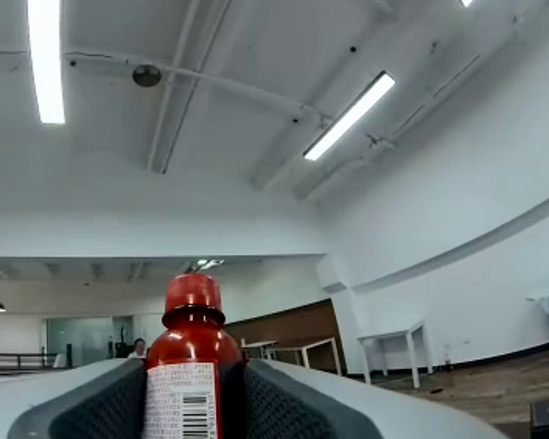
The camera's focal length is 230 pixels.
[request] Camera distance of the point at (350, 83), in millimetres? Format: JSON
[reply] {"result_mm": 3051}
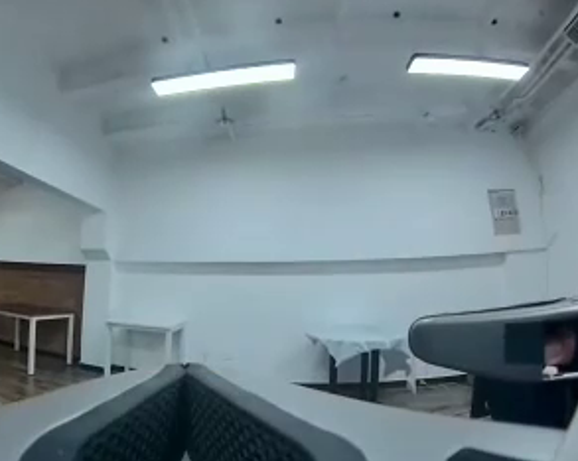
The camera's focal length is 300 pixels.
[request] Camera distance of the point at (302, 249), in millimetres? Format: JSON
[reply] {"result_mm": 3916}
